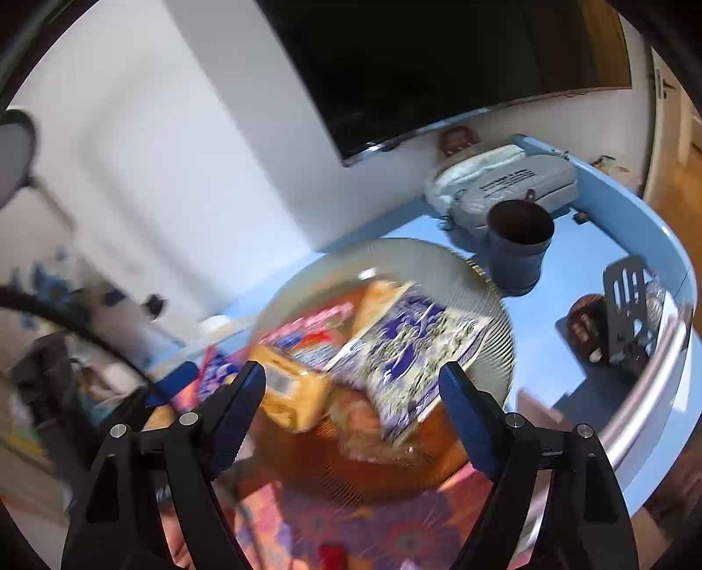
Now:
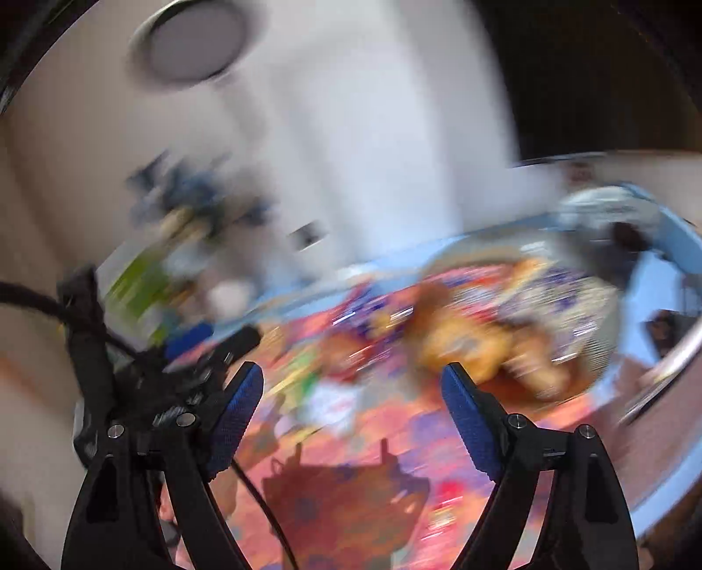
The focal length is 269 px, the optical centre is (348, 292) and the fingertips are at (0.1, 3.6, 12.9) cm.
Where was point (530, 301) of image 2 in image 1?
[364, 364]
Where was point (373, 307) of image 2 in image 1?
[225, 372]
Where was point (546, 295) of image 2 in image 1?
[384, 351]
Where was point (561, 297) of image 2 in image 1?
[406, 348]
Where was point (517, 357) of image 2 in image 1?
[355, 437]
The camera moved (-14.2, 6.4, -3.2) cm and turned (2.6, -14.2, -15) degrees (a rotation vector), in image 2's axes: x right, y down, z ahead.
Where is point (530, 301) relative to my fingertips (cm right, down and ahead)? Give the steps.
Same point in image 1: (364, 364)
Lens distortion: too large to triangulate
Depth by eye ~ 23.4 cm
Right of the camera ~ 19.0 cm
Down from the camera ~ 1.0 cm
Offset = (right, down, depth) - fingertips = (19.0, 1.0, 23.4) - (0.1, 3.6, 12.9) = (18.9, -2.6, 10.5) cm
Between the fingers? no
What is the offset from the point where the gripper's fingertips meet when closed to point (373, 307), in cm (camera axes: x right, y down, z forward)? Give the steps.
Same point in image 1: (225, 372)
Lens distortion: too large to triangulate
Depth by eye ~ 37.0 cm
Right of the camera = (x - centre x) * depth / focal length = (373 - 348) * 37.0 / 269 = 3.4 cm
Down from the camera = (y - centre y) * depth / focal length = (307 - 292) * 37.0 / 269 = 2.1 cm
Offset = (right, down, depth) - fingertips = (3.4, 2.1, 37.0) - (0.1, 3.6, 12.9) = (3.3, -1.5, 24.1) cm
Between the fingers? no
